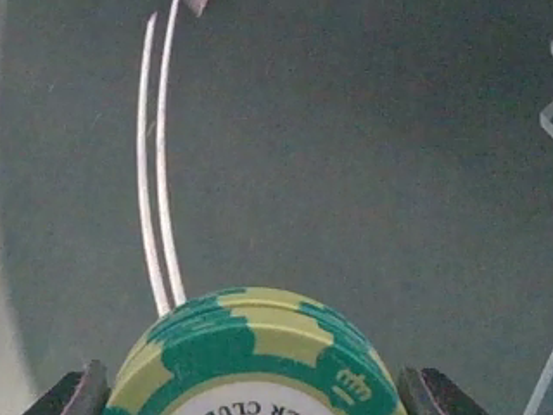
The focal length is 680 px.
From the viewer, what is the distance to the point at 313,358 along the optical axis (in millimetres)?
80

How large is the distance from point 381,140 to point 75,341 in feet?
0.355

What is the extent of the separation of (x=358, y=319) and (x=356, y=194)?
3.6 centimetres

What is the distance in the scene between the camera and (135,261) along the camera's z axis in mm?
200

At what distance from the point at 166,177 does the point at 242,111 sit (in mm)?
30

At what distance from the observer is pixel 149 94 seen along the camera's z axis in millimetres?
197

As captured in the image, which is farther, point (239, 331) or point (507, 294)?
point (507, 294)

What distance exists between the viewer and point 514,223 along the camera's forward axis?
0.659 feet

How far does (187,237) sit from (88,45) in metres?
0.064

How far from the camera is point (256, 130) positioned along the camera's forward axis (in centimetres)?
19.8

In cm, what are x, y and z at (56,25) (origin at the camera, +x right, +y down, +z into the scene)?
(-6.6, -5.4, 19.5)

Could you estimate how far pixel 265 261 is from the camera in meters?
0.200

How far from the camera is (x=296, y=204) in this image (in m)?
0.199

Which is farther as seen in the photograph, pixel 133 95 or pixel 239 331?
pixel 133 95

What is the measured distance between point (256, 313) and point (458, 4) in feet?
0.480

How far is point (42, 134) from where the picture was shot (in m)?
0.197

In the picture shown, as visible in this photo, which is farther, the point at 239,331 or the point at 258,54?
the point at 258,54

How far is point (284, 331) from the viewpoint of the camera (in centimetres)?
7.9

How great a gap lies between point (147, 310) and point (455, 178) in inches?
3.86

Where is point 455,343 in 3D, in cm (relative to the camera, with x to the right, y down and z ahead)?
(5.2, 3.9, 20.2)

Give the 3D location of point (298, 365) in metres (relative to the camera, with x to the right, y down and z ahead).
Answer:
(0.002, 0.018, 0.080)
